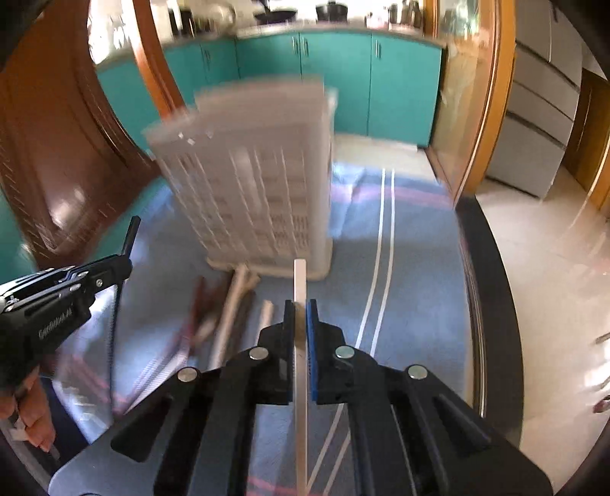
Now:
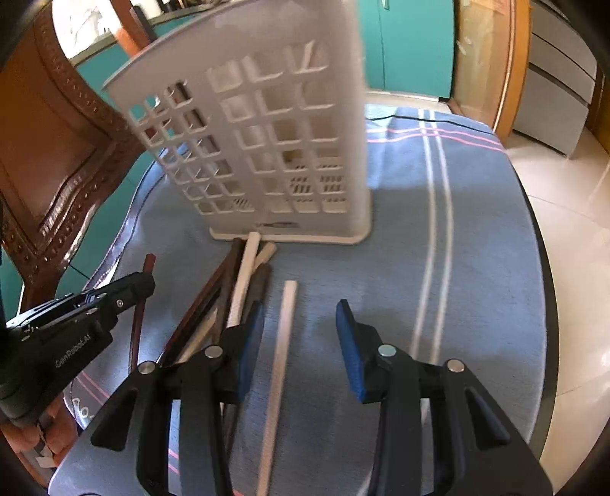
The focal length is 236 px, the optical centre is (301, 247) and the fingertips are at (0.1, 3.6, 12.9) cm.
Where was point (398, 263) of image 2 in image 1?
[347, 296]
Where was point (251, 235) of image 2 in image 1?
[240, 267]
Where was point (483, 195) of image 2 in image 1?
[422, 248]
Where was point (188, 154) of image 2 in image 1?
[204, 204]
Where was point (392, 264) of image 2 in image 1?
[343, 296]
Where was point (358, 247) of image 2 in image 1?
[318, 283]
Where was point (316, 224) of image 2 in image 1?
[289, 263]
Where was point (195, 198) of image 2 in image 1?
[202, 234]
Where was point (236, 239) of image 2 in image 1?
[228, 268]
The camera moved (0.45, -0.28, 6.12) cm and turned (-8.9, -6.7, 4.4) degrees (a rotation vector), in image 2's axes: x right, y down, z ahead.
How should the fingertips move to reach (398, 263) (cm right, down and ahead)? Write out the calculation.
Match in image 1: (347, 296)
Lens distortion: too large to triangulate
Estimated depth: about 14.5 cm
Right of the camera: about 6.3 cm
Down from the camera: about 1.0 cm
Offset = (right, down, depth) - fingertips = (6.3, 1.0, 14.5) - (0.1, 3.6, 12.9) = (6.2, -2.6, 1.6) cm
Would the fingertips close on that exact spot? no
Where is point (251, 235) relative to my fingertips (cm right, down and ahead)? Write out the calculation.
Match in image 1: (240, 267)
Lens distortion: too large to triangulate
Estimated depth: about 17.3 cm
Right of the camera = (x - centre x) * depth / focal length = (251 - 301) * 17.3 / 236 = -3.7 cm
Down from the camera = (y - centre y) * depth / focal length = (235 - 247) * 17.3 / 236 = -0.9 cm
Offset = (right, down, depth) - fingertips = (-3.7, -0.9, 17.3) - (0.1, 3.6, 12.9) = (-3.8, -4.5, 4.4) cm
Would the fingertips close on that exact spot? no
